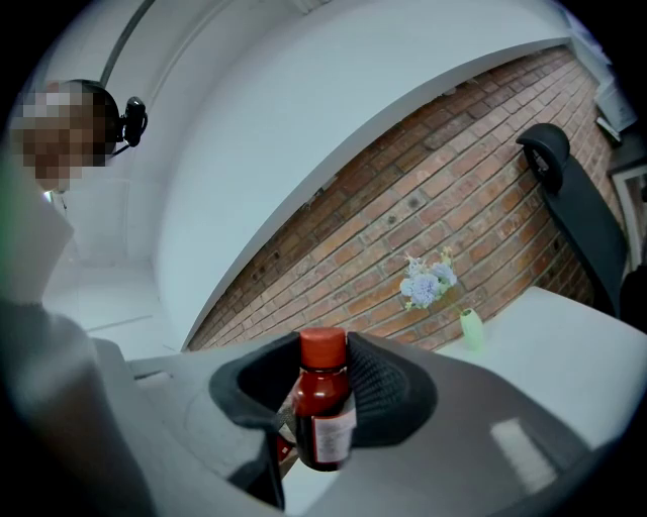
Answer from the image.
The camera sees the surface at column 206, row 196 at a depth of 25.7 in.
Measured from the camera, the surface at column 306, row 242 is 23.2 in away.
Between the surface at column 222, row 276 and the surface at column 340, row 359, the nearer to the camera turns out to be the surface at column 340, row 359.
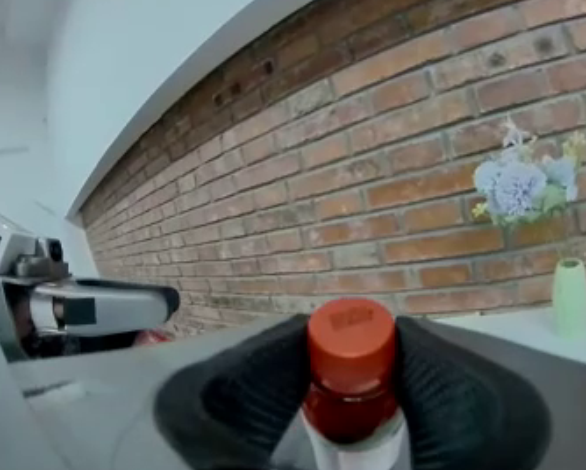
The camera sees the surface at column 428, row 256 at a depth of 18.4 in.
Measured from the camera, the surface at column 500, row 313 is 16.2 in away.
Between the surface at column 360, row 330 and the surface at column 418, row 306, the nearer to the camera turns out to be the surface at column 360, row 330.
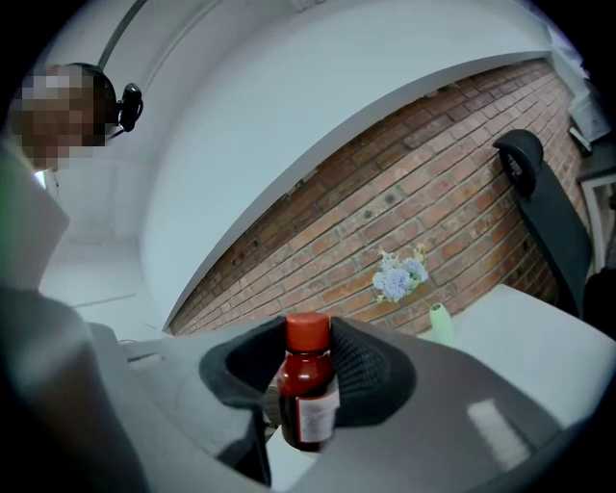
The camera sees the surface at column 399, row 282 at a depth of 11.3 in.
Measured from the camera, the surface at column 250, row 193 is 17.8 in away.
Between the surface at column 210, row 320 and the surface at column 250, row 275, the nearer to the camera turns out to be the surface at column 250, row 275.
